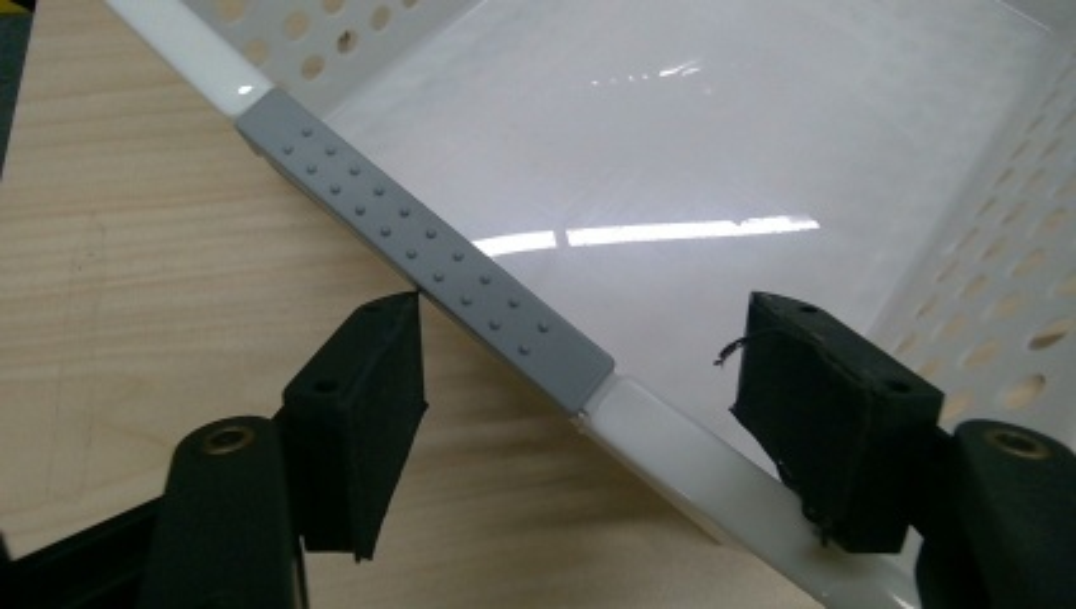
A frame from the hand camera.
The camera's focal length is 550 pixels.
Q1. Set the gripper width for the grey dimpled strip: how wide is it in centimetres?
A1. Maybe 1.1 cm.

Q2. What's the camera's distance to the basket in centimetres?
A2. Somewhere near 19.6 cm.

